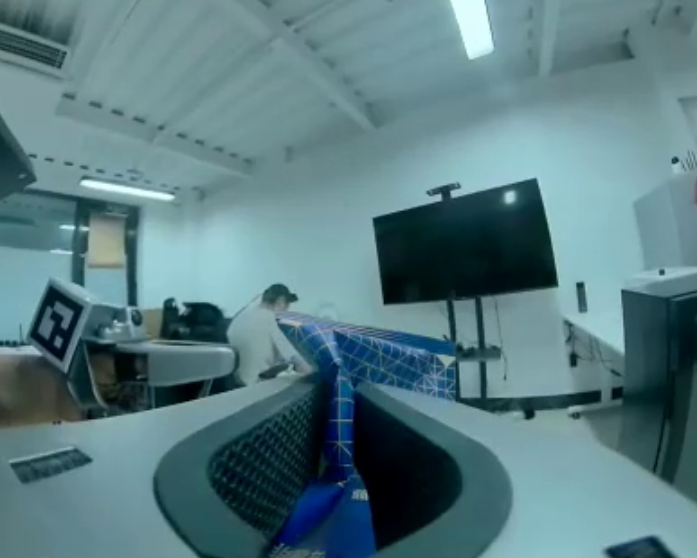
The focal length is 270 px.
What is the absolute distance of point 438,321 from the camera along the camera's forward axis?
122.35 inches

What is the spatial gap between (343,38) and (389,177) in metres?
1.815

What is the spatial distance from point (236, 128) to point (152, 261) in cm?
357.6

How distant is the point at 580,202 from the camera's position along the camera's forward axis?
2365 mm

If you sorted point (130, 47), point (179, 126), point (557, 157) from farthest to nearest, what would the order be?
point (179, 126) → point (557, 157) → point (130, 47)

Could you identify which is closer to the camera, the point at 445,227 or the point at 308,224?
the point at 445,227

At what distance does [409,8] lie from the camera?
5.845ft

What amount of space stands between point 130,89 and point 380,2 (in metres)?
3.048

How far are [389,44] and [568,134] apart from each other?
2.297 meters

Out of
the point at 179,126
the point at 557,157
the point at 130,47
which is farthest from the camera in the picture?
the point at 179,126

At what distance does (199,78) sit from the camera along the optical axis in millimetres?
2340

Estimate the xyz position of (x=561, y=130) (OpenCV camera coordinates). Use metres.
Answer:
(2.523, -1.628, 2.409)

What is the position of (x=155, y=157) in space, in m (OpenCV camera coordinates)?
(-3.389, -2.053, 3.748)

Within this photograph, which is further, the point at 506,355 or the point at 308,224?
the point at 308,224

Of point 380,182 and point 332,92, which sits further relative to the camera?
point 380,182

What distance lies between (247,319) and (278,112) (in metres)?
2.923

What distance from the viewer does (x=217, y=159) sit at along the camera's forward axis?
4.011 m

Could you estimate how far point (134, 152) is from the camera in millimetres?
3435

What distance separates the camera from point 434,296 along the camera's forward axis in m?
2.525

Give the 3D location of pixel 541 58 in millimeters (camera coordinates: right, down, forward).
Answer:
(2307, -2439, 2135)

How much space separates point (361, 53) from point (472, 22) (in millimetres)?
1400

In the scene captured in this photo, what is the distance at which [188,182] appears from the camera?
5002 mm

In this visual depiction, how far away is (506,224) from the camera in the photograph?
7.165 ft
